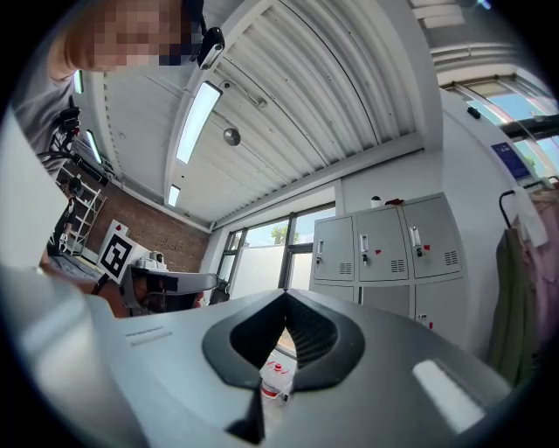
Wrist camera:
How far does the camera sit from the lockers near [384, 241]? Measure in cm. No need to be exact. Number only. 63
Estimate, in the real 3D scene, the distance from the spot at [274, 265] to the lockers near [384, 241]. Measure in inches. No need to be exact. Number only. 78
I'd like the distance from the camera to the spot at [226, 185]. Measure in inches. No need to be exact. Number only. 103
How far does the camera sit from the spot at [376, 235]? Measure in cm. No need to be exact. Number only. 67
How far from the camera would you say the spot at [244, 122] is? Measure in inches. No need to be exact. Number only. 55
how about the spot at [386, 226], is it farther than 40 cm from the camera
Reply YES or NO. YES
